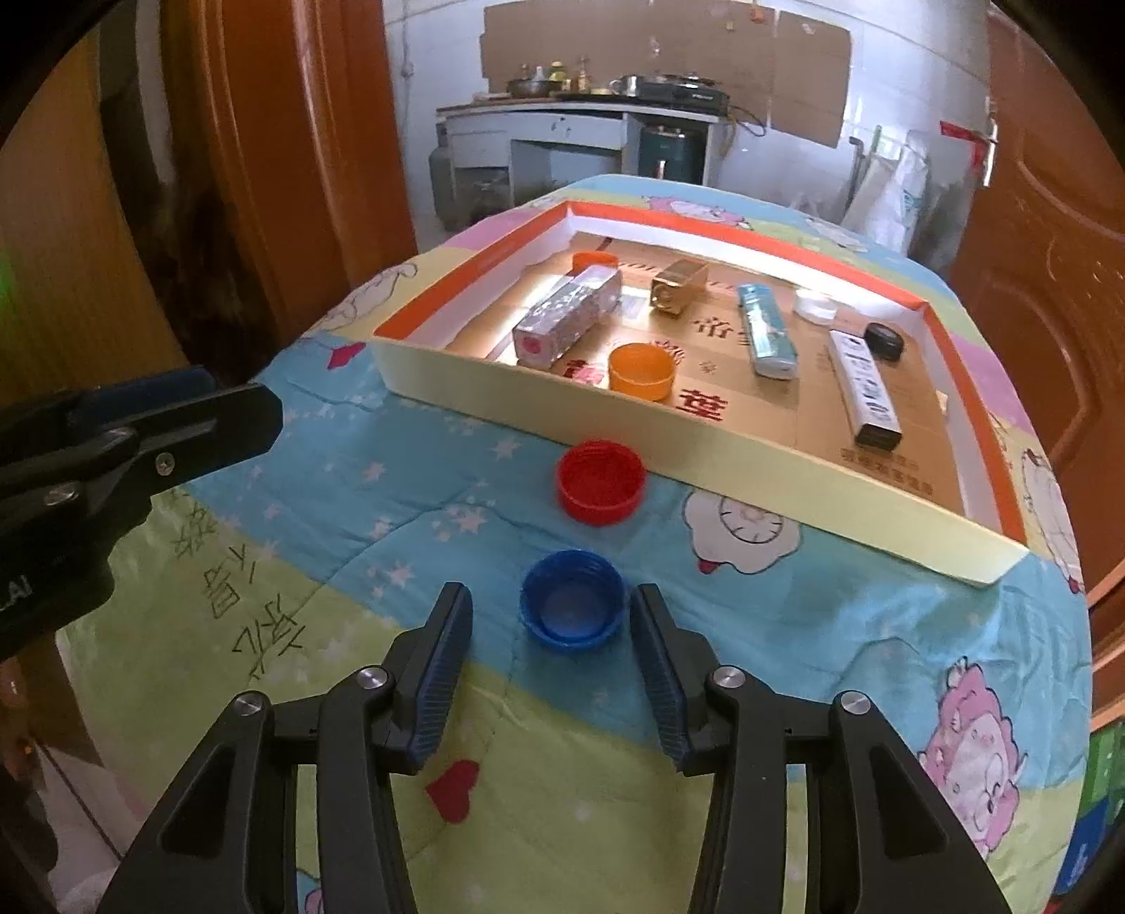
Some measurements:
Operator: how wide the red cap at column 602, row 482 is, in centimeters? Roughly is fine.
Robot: About 3 cm, judging by the image.
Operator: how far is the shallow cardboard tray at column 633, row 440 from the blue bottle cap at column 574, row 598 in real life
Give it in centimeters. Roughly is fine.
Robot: My estimate is 6 cm.
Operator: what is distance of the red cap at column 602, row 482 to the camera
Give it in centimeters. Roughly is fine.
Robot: 15 cm.
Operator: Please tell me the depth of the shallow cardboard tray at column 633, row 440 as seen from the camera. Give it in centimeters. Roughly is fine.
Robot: About 15 cm.
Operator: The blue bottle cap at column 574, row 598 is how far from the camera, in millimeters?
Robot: The blue bottle cap at column 574, row 598 sits about 128 mm away.
